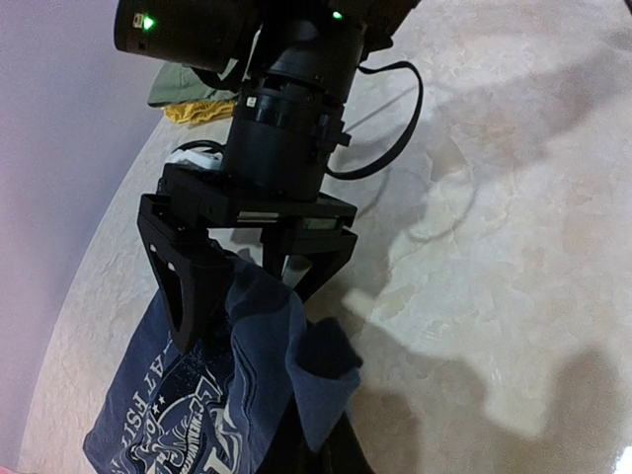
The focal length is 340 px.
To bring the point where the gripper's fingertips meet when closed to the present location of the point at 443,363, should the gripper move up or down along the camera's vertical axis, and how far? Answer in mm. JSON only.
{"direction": "down", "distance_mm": 23}

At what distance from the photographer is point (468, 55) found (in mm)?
270

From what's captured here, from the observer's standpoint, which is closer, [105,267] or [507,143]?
[507,143]

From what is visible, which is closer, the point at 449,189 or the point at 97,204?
the point at 449,189

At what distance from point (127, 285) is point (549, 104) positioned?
0.467 metres

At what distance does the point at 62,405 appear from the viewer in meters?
0.331

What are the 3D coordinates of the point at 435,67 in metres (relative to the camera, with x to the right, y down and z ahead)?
(0.117, -0.158, 0.283)

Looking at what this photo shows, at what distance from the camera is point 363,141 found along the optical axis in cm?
28.0

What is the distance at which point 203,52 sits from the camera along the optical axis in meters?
0.132

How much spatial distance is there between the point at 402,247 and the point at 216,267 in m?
0.130

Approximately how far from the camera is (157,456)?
18.3 centimetres

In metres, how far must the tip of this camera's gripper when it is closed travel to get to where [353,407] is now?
0.108

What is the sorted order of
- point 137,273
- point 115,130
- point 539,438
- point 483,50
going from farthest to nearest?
point 115,130 → point 137,273 → point 483,50 → point 539,438

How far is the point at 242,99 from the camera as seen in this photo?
157 millimetres

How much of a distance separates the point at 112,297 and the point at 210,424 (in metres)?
0.266

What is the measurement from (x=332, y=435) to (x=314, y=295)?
17.0 centimetres

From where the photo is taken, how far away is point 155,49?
127mm

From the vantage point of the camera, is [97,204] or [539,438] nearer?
[539,438]

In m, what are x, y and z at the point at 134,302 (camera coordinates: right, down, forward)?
(-0.202, 0.080, 0.337)

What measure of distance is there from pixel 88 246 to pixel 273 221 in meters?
0.476

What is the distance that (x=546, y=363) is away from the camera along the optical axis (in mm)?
143

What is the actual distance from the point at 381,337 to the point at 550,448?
123mm

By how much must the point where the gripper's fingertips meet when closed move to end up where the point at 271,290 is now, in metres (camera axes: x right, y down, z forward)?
(-0.021, -0.023, 0.072)

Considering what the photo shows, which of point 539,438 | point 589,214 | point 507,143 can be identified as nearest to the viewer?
point 539,438

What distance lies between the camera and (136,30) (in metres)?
0.115

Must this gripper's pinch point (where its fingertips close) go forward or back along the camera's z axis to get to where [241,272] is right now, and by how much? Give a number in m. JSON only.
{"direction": "forward", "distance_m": 0.086}

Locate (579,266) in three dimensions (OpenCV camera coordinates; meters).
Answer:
(0.156, 0.020, 0.155)
